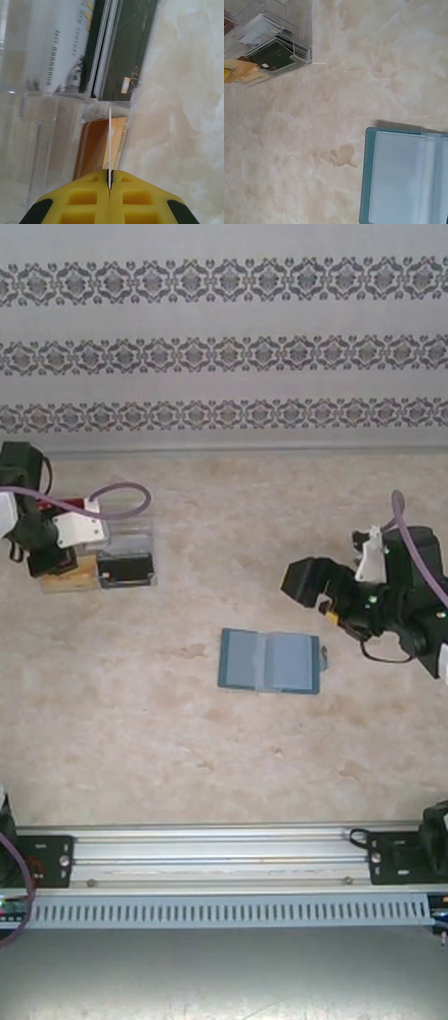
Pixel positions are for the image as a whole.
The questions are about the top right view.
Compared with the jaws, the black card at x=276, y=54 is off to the left.
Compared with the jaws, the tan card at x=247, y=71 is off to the left.
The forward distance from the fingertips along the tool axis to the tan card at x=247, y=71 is 14.6 in.
